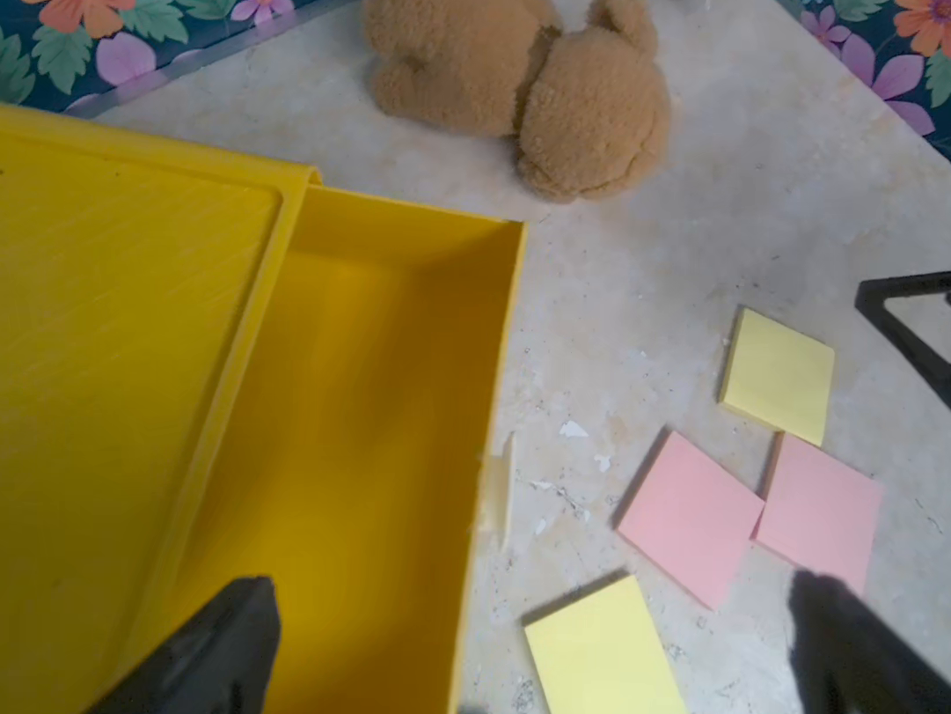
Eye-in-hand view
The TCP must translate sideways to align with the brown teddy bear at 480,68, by 4 centimetres to the left.
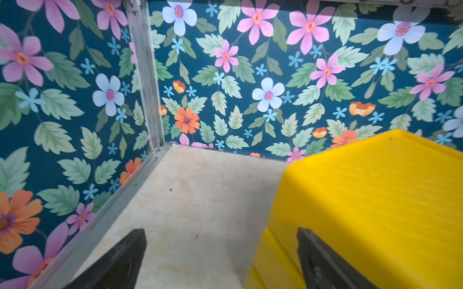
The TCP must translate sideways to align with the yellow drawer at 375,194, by 10 centimetres to the right.
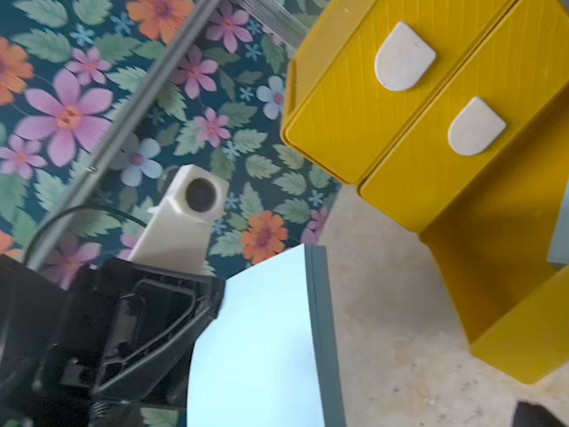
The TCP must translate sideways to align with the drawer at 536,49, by 15 centimetres to the right.
